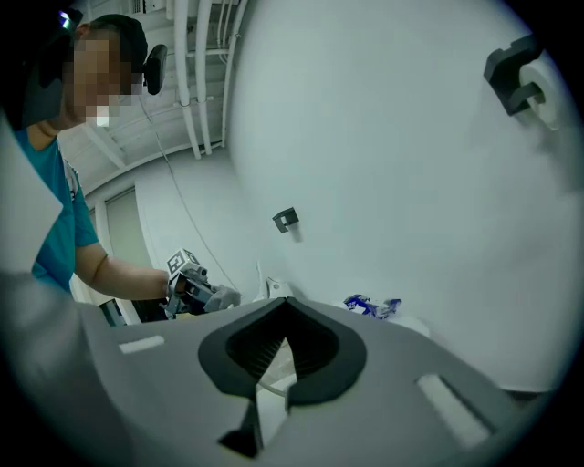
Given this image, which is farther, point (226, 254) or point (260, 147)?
point (226, 254)

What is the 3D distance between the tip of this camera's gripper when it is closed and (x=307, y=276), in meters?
1.06

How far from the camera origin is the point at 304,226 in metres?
0.87

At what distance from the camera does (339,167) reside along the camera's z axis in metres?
0.49

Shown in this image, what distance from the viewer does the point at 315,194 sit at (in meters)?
0.68

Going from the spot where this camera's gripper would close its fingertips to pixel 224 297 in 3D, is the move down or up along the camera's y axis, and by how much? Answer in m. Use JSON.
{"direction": "down", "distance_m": 0.090}

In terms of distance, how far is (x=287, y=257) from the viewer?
1.32m

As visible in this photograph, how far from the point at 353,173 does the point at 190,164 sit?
230.5 cm

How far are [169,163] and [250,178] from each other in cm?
149.5

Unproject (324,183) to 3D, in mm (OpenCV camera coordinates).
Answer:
(153, -210, 594)

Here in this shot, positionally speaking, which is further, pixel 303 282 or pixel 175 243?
pixel 175 243

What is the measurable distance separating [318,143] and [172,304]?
0.73 meters

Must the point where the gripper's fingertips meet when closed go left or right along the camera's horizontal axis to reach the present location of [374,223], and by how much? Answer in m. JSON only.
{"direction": "right", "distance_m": 0.308}

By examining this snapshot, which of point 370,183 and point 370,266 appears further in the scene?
point 370,266

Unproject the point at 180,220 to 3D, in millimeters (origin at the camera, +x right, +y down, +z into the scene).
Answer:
(-1479, -136, 1563)

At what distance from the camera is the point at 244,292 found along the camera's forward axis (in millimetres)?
1706

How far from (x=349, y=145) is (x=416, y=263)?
0.45 m

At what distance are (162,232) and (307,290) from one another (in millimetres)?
1944

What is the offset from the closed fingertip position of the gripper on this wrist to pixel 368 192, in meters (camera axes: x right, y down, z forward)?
(0.274, -0.182, 0.323)

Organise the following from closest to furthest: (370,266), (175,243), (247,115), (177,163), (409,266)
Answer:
1. (409,266)
2. (370,266)
3. (247,115)
4. (175,243)
5. (177,163)

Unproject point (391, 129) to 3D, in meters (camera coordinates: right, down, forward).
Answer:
(0.280, -0.280, 0.278)

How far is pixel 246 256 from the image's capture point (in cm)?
181.1

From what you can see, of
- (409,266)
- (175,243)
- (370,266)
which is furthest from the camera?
(175,243)

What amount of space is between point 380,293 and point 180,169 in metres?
2.64

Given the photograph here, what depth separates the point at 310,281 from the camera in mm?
1080

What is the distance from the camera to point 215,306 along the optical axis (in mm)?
251

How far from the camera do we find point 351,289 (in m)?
0.68
